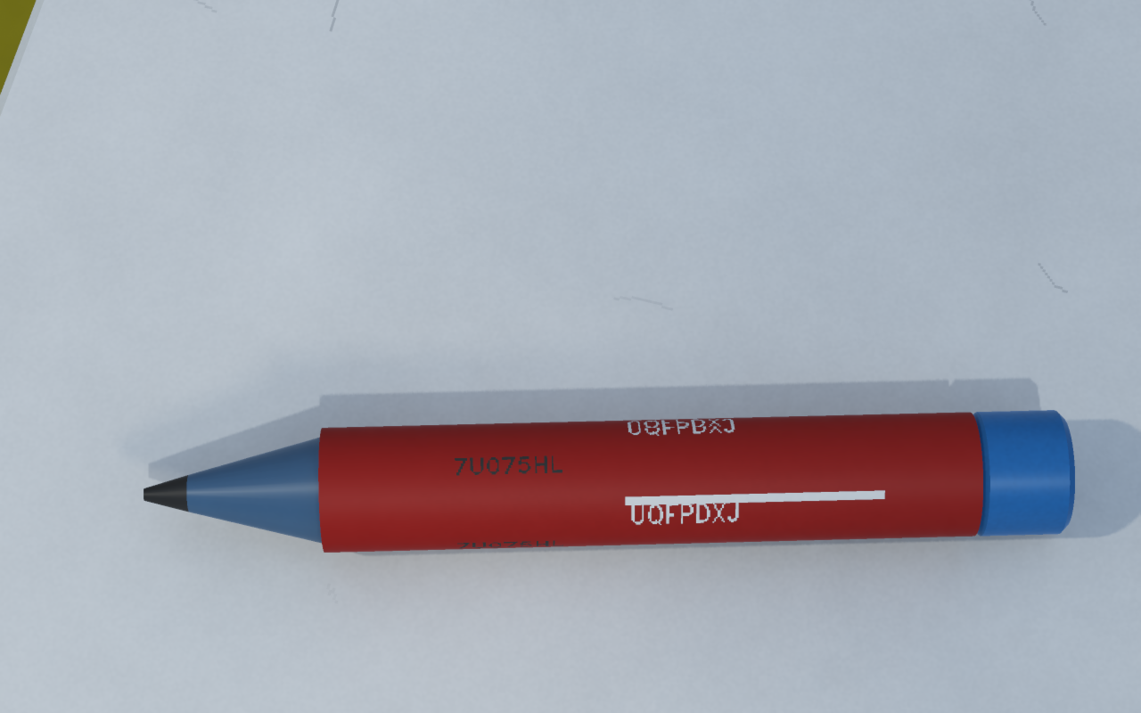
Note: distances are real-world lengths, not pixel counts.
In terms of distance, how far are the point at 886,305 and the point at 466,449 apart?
2.91 inches

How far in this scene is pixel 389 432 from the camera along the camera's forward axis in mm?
366

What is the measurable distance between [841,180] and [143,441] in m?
0.117

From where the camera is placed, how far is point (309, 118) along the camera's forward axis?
40.3cm

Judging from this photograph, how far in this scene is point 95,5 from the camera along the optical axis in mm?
410

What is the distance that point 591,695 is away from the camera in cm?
36.8

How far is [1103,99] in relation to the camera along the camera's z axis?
0.406 m

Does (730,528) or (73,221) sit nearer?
(730,528)

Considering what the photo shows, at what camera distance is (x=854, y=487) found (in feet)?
1.189

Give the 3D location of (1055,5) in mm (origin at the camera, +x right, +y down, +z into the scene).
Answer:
(80, -58, 413)

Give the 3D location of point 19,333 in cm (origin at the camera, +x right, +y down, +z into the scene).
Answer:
(-8.5, -0.4, 38.9)

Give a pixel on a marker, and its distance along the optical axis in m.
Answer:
(651,481), 0.362 m

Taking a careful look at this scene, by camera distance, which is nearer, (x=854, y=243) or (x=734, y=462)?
(x=734, y=462)

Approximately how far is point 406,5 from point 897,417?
0.109m

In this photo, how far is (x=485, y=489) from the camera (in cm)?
36.1

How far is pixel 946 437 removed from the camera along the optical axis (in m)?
0.365

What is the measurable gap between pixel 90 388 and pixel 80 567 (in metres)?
0.029
